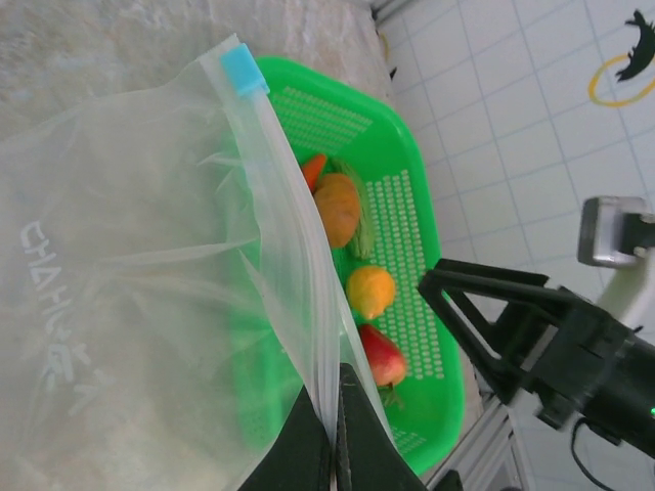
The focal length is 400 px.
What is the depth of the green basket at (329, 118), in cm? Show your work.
Real span ≈ 38.5 cm
Edge pixels: (327, 77), (458, 436)
Apparent span = √((458 − 327)² + (436 − 77)²) = 382 px
Depth = focal length × real span / apparent span = 400 × 38.5 / 382 = 40.3 cm
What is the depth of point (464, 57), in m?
0.667
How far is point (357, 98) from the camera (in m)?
0.415
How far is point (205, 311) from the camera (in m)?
0.350
